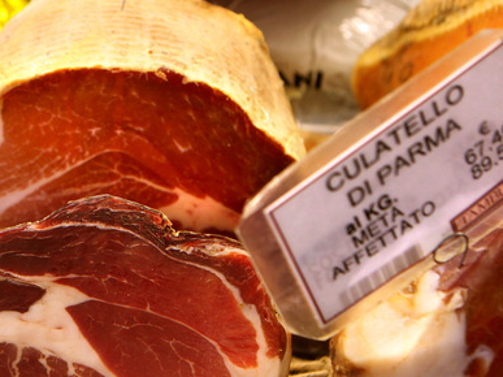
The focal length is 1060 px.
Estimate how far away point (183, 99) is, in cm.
45.5
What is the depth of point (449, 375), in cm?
35.5
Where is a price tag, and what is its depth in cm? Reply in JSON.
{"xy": [399, 187], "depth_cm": 34.2}
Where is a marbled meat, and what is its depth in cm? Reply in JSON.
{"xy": [91, 368], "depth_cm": 40.3}
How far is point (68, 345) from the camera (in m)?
0.405
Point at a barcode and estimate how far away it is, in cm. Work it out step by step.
Location: (381, 276)
Endpoints: (342, 302), (420, 250)
Span in pixels = √((420 - 342)² + (302 - 250)²) = 94 px
True span ≈ 3.1 cm
Distance = focal length · true span / span in pixels = 1060 · 3.1 / 94 = 35.0 cm
